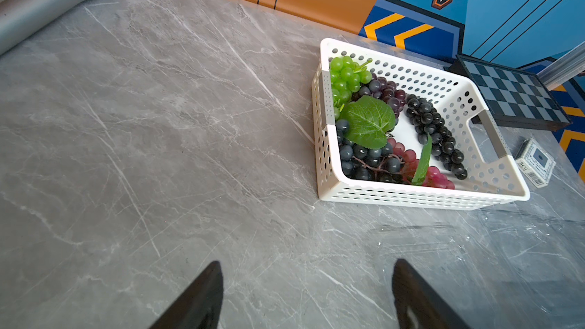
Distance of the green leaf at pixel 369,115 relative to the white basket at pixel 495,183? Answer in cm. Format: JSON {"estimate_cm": 22.5}
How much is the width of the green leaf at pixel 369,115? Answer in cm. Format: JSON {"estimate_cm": 6.4}
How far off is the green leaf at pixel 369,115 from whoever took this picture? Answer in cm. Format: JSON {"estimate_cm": 31.1}
